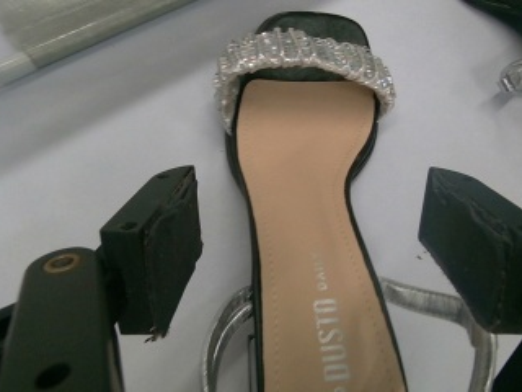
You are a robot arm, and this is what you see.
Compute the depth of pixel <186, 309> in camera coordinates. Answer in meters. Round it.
around 0.17m
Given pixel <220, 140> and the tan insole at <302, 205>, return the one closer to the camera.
the tan insole at <302, 205>
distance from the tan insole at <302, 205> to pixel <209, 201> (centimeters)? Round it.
around 5cm
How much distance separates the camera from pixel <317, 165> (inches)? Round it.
around 7in
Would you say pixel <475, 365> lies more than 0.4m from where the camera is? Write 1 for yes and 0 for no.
0
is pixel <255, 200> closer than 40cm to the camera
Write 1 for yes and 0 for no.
1
